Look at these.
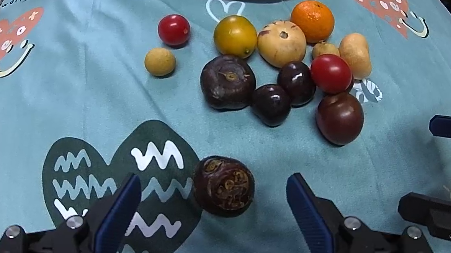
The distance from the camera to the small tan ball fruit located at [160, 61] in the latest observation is 7.4 inches.
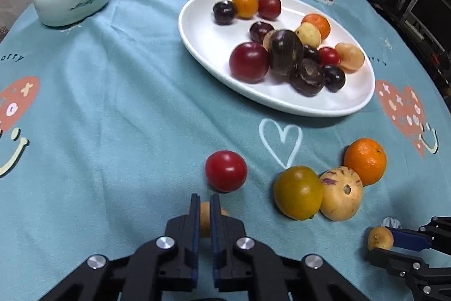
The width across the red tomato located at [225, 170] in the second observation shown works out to 1.2 inches.
